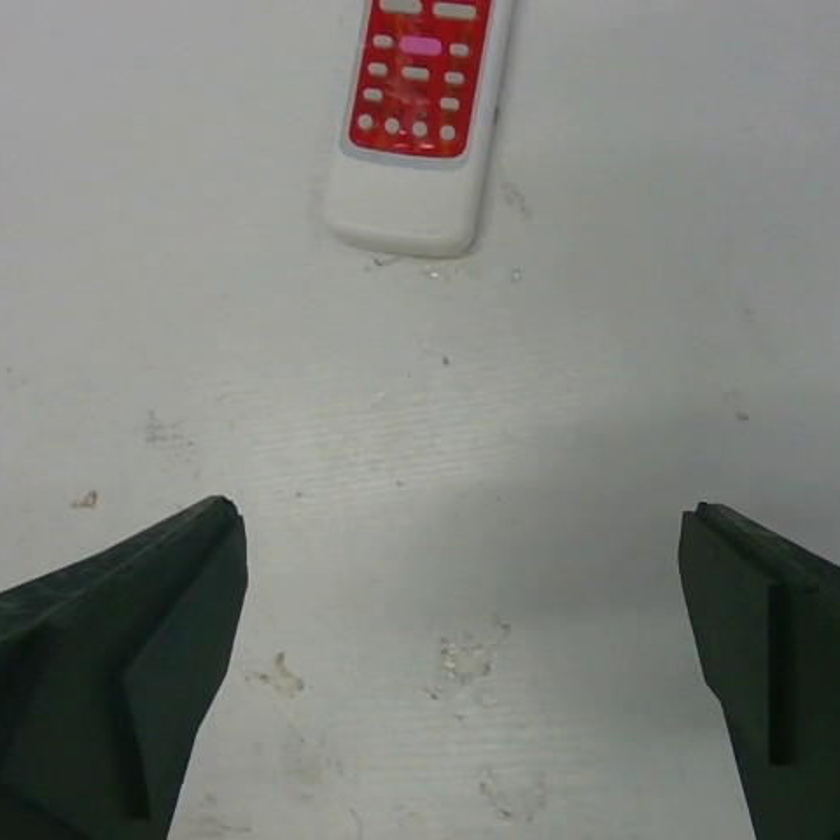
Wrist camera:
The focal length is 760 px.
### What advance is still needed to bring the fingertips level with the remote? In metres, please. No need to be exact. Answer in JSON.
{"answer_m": 0.15}

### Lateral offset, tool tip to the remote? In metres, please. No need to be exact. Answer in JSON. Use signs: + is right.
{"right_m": -0.02}

